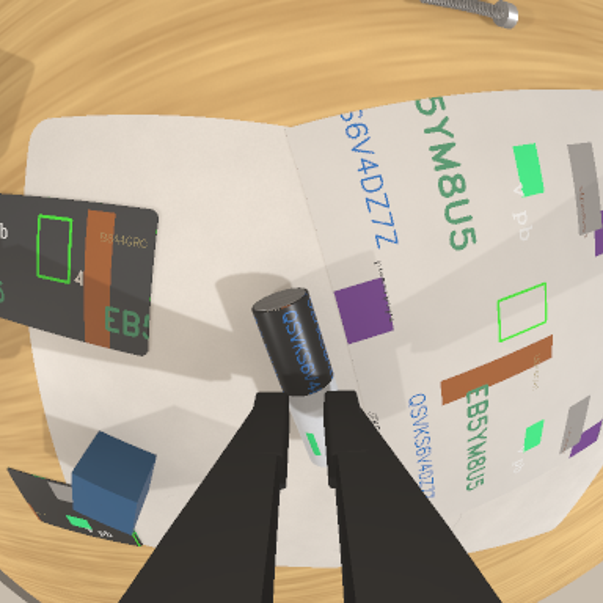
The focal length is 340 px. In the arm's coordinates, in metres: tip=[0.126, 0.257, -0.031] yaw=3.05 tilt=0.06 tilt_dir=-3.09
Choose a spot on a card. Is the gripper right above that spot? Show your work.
Card: pixel (71, 267)
Where the gripper would land: (305, 403)
Gap right in the picture: about -0.084 m
Gap up in the picture: about 0.046 m
Picture right, in the arm's axes = (cos(yaw), sin(yaw)) = (cos(3.05), sin(3.05)) = (-0.996, 0.091)
Picture up, in the arm's axes = (-sin(yaw), cos(yaw)) = (-0.091, -0.996)
Move = gap right * picture right + gap up * picture up = -0.084 * (-0.996, 0.091) + 0.046 * (-0.091, -0.996) = (0.079, -0.053) m
Target = tip + move = (0.126, 0.257) + (0.079, -0.053) = (0.205, 0.204) m
Length of the move = sqrt(0.079^2 + (-0.053)^2) = 0.095 m
Lined up (within 0.02 m)? 0.095 >= 0.02, so no
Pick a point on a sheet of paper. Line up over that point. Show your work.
Sheet of paper: pixel (506, 272)
Where the gripper would land: (305, 403)
Gap right in the picture: about 0.080 m
Gap up in the picture: about 0.036 m
Picture right, in the arm's axes = (cos(yaw), sin(yaw)) = (cos(3.05), sin(3.05)) = (-0.996, 0.091)
Picture up, in the arm's axes = (-sin(yaw), cos(yaw)) = (-0.091, -0.996)
Move = gap right * picture right + gap up * picture up = 0.080 * (-0.996, 0.091) + 0.036 * (-0.091, -0.996) = (-0.083, -0.029) m
Target = tip + move = (0.126, 0.257) + (-0.083, -0.029) = (0.043, 0.228) m
Length of the move = sqrt((-0.083)^2 + (-0.029)^2) = 0.088 m
Lined up before the move (within 0.02 m)? 0.088 >= 0.02, so no
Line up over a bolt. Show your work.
Bolt: pixel (500, 11)
Where the gripper would land: (305, 403)
Gap right in the picture: about 0.076 m
Gap up in the picture: about 0.138 m
Picture right, in the arm's axes = (cos(yaw), sin(yaw)) = (cos(3.05), sin(3.05)) = (-0.996, 0.091)
Picture up, in the arm's axes = (-sin(yaw), cos(yaw)) = (-0.091, -0.996)
Move = gap right * picture right + gap up * picture up = 0.076 * (-0.996, 0.091) + 0.138 * (-0.091, -0.996) = (-0.088, -0.131) m
Target = tip + move = (0.126, 0.257) + (-0.088, -0.131) = (0.038, 0.126) m
Length of the move = sqrt((-0.088)^2 + (-0.131)^2) = 0.158 m
Lined up before the move (within 0.02 m)? 0.158 >= 0.02, so no
